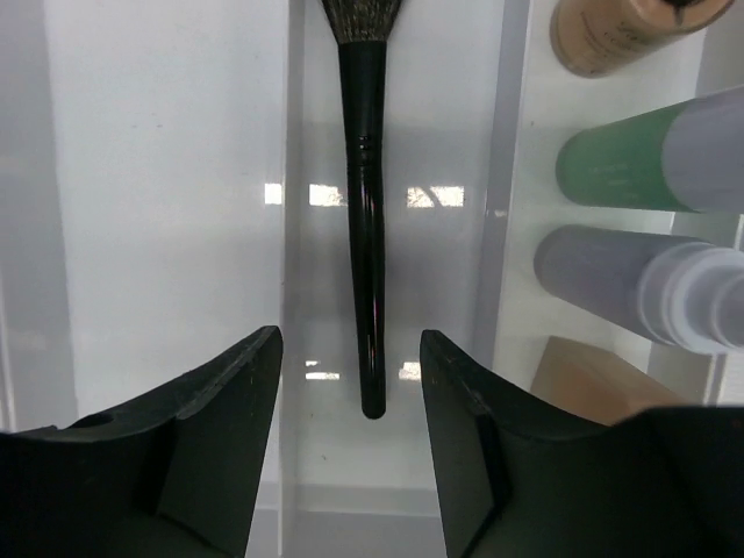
To avoid the tan bottle located at 598,35, the gripper should sidestep left.
If the robot picked up the tan bottle located at 598,35, it would carry it to the black brush located at 363,23 by moving it to the left in the frame.
